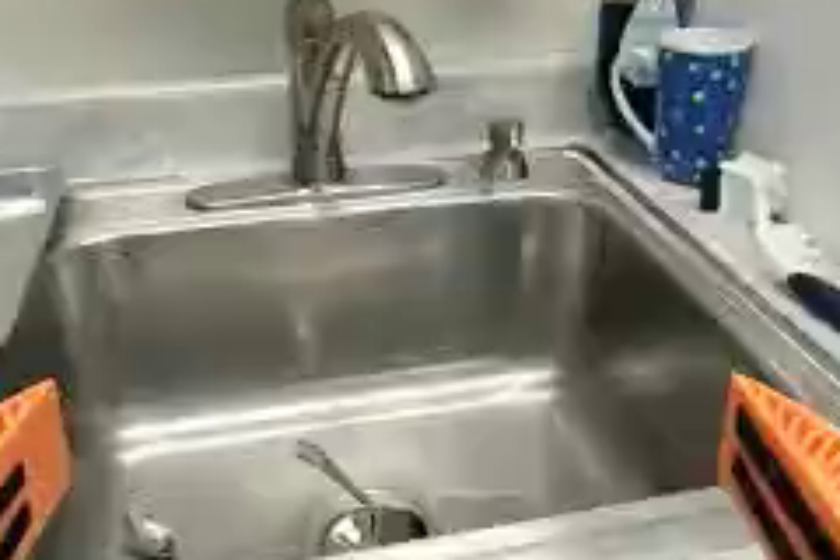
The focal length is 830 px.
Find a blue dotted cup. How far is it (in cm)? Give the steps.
Position in the image: (698, 57)
Edges: (658, 49), (734, 136)
Apparent span = √((734 - 658)² + (136 - 49)²) = 116 px
True span ≈ 11.2 cm
Depth = focal length × true span / apparent span = 830 × 11.2 / 116 = 80.1 cm
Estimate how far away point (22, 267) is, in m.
0.67
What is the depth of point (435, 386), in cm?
85.1
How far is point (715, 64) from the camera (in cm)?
77.6
